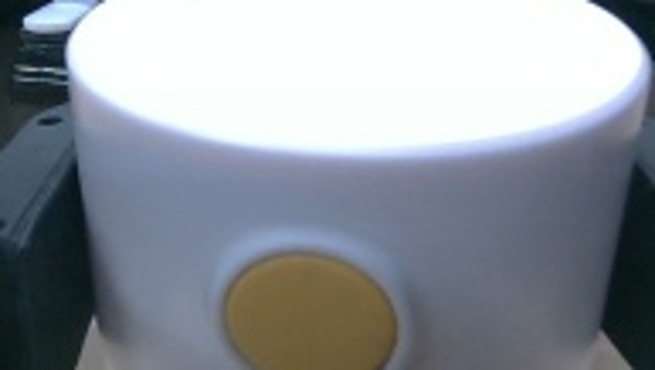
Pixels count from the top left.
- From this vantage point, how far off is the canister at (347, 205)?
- Approximately 6.1 cm
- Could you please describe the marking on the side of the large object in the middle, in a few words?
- A plain mustard-yellow circle
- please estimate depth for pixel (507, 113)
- Approximately 6.3 cm
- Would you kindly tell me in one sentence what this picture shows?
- A close-up of a large white cylindrical object with a round yellow-brown disc on its side, set between dark gripper-like parts, with a small dark item with a pale top in the background.
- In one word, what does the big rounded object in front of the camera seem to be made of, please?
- Plastic
